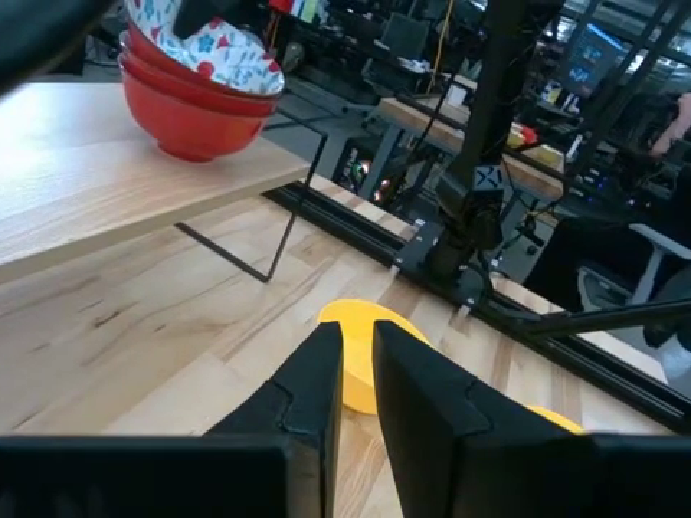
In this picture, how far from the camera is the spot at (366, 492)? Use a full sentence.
The z-distance from the camera to the spot at (366, 492) is 35 cm.
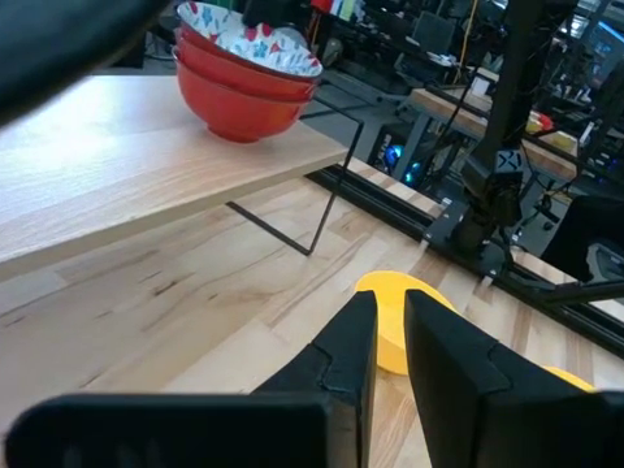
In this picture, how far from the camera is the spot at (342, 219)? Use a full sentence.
The z-distance from the camera to the spot at (342, 219) is 64 cm.
